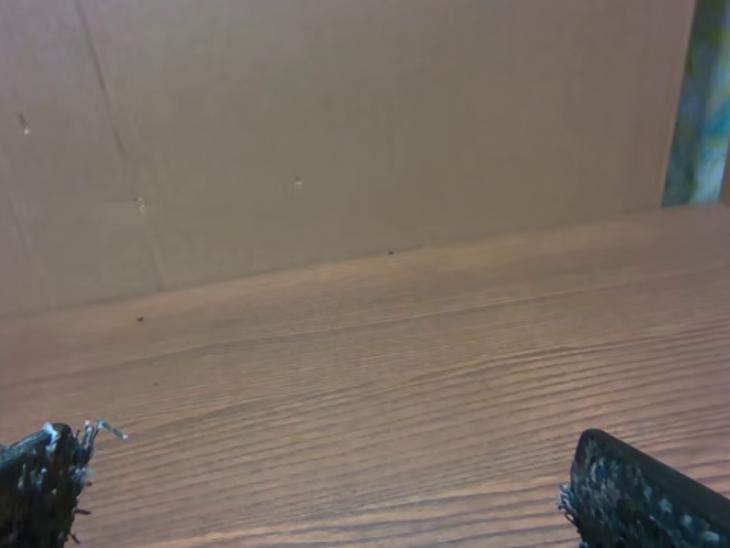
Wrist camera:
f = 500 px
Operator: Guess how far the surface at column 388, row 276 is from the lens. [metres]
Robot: around 0.59 m
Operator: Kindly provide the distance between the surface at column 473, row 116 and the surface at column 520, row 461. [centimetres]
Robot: around 41 cm
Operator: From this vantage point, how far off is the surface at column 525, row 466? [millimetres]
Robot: around 321 mm
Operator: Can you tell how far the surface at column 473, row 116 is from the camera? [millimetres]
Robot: around 596 mm
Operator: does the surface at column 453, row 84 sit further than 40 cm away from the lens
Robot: yes
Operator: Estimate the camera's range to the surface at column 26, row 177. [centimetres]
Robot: around 55 cm
